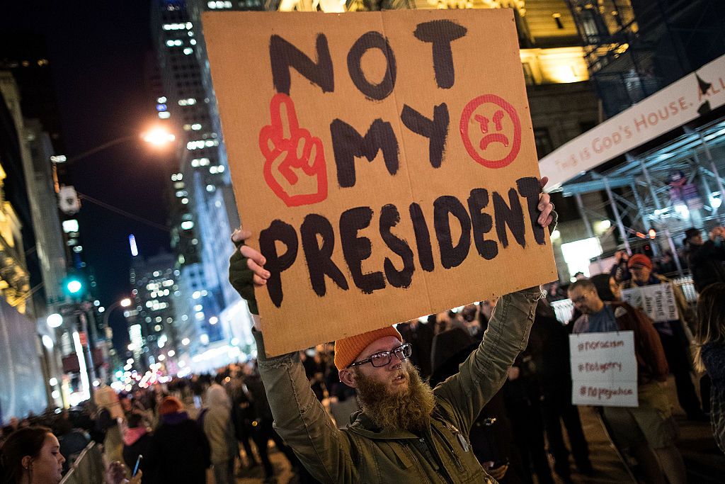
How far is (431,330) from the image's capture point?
9359 mm

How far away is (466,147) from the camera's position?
108 inches

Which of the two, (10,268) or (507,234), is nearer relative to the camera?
(507,234)

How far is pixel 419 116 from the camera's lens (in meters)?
2.68

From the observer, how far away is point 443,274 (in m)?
2.57

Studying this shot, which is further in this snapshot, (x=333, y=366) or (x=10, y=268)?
(x=10, y=268)

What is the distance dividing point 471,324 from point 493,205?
10.2 meters

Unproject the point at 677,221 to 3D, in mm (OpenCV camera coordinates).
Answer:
(10090, -658, 17641)

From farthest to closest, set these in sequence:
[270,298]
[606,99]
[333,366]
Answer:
[606,99] → [333,366] → [270,298]

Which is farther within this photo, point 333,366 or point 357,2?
point 357,2

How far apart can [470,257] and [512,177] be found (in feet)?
1.63

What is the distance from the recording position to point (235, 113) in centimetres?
227

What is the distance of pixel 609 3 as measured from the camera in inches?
859

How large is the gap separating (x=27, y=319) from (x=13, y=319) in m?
5.22

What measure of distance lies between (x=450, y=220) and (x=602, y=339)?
387 cm

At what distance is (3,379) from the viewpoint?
1552 centimetres

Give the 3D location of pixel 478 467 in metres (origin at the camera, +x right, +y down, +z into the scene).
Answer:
(0.55, 1.07, 2.61)

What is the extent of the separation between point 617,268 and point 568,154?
6.72 meters

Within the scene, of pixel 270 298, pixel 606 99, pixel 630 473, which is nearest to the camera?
pixel 270 298

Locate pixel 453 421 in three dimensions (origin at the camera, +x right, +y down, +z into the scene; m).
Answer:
(0.46, 0.91, 2.79)

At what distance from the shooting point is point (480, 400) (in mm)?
2879

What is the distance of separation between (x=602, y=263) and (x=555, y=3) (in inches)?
870

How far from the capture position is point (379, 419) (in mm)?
2562
